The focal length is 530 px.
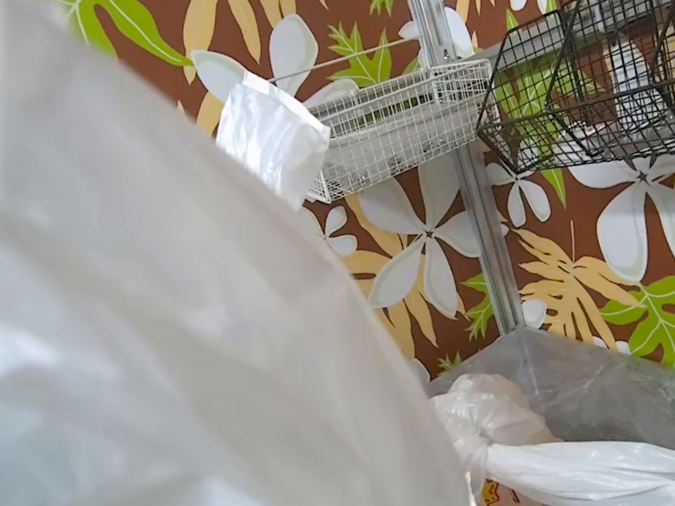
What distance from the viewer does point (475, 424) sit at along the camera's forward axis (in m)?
0.369

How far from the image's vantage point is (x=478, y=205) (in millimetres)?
871

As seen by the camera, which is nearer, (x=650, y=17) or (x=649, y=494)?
(x=649, y=494)

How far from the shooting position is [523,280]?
870 mm

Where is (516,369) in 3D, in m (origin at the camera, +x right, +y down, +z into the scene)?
(0.265, 0.159, 0.735)

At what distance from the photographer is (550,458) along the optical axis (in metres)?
0.305

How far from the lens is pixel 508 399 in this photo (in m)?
0.384

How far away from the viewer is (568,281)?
75.6 centimetres

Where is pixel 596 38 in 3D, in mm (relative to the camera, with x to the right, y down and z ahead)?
(280, -212, 566)

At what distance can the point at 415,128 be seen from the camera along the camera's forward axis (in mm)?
672

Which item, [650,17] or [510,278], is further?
[510,278]

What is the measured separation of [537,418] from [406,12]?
0.638 meters

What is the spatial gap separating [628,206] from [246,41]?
525 mm

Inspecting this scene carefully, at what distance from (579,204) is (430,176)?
25.5 centimetres

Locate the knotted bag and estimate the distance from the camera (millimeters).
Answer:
(587, 488), 277 millimeters

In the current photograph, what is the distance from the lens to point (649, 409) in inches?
20.89

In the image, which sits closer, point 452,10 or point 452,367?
point 452,10

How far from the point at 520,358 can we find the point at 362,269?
27.5 cm
